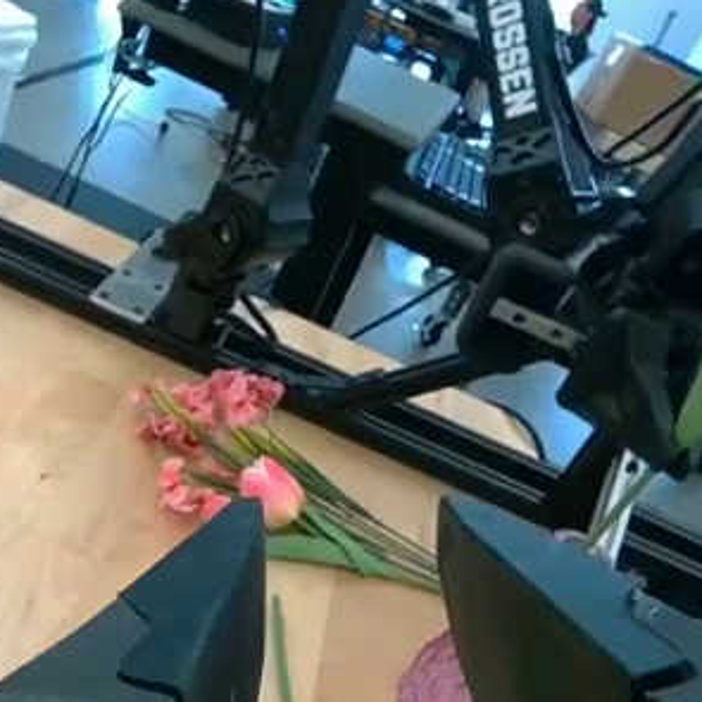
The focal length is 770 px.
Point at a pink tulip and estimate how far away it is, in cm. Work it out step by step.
Pixel: (281, 491)
Opposite edges: (250, 464), (294, 520)
Apparent span = √((294 - 250)² + (520 - 464)²) = 71 px
True span ≈ 4.8 cm
Depth = focal length · true span / apparent span = 770 · 4.8 / 71 = 52.1 cm
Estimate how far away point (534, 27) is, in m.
0.445
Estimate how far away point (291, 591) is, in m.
0.509
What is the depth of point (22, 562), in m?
0.444
